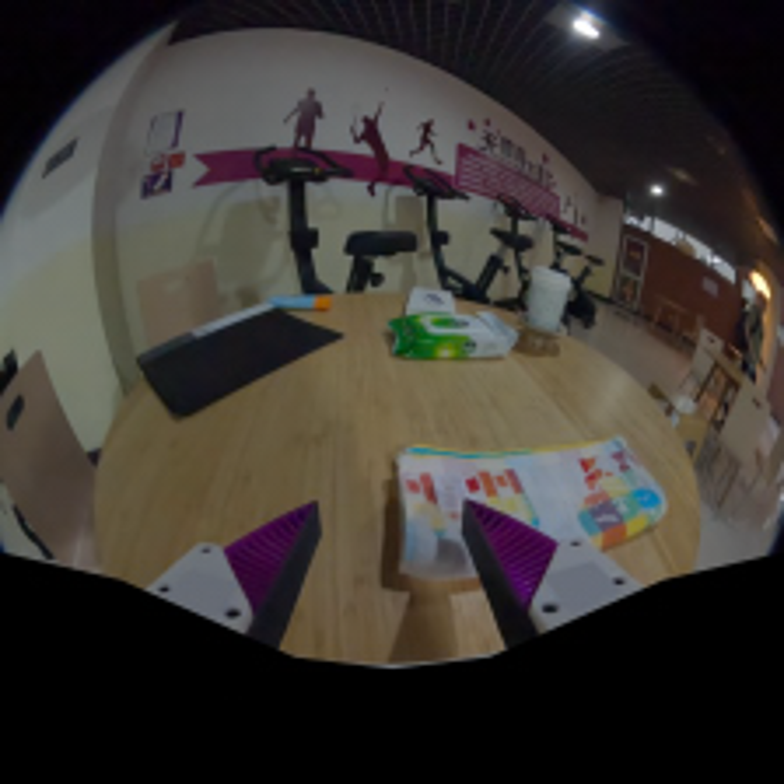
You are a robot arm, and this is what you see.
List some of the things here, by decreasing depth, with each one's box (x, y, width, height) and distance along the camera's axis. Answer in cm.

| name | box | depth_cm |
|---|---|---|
| black exercise bike | [546, 217, 60, 112] | 362.9 |
| black exercise bike | [402, 164, 106, 140] | 181.9 |
| black exercise bike | [256, 147, 160, 147] | 117.1 |
| wooden chair | [136, 259, 84, 87] | 95.8 |
| white box | [406, 287, 49, 28] | 67.5 |
| blue and orange tube | [270, 294, 62, 18] | 64.3 |
| white cup | [528, 266, 42, 66] | 50.9 |
| green wet wipes pack | [388, 312, 130, 48] | 47.0 |
| black mat | [136, 312, 204, 104] | 37.9 |

